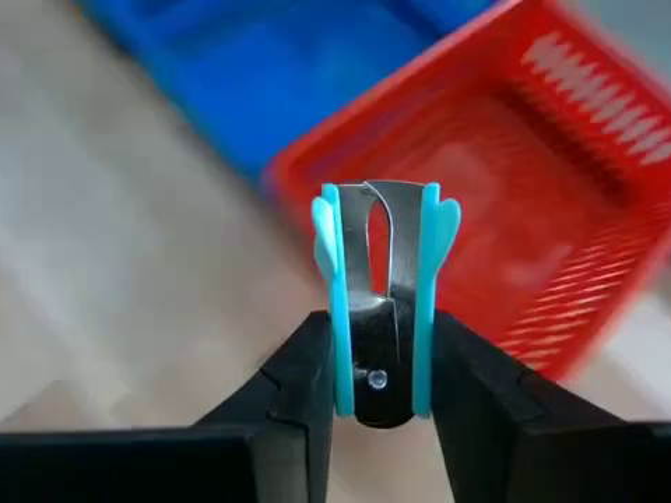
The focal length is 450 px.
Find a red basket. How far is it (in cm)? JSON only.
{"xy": [523, 118], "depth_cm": 22.5}
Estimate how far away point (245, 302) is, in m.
0.191
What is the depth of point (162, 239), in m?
0.197
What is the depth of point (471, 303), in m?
0.197
